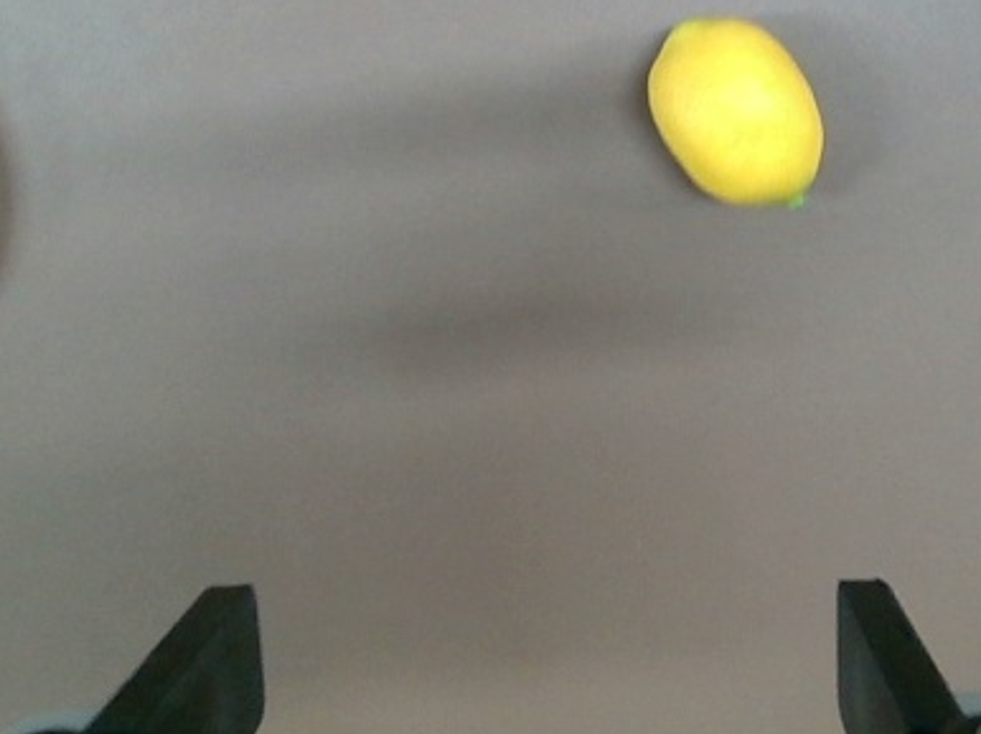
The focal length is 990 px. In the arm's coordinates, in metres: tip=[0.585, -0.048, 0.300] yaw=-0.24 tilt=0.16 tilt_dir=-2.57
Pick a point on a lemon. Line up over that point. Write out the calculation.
Lemon: at (730, 95)
Where the gripper would land: (660, 214)
Offset right in the image ≈ 0.031 m
Offset up in the image ≈ 0.059 m
Image right, in the arm's axes = (cos(yaw), sin(yaw)) = (cos(-0.24), sin(-0.24)) = (0.971, -0.238)
Image up, in the arm's axes = (-sin(yaw), cos(yaw)) = (0.238, 0.971)
Move = offset right · image right + offset up · image up = 0.031 · (0.971, -0.238) + 0.059 · (0.238, 0.971) = (0.044, 0.050) m
Target = tip + move = (0.585, -0.048) + (0.044, 0.050) = (0.629, 0.002) m
Distance to move = √(0.044² + 0.050²) = 0.067 m
Lined up already (within 0.02 m)? 0.067 ≥ 0.02, so no
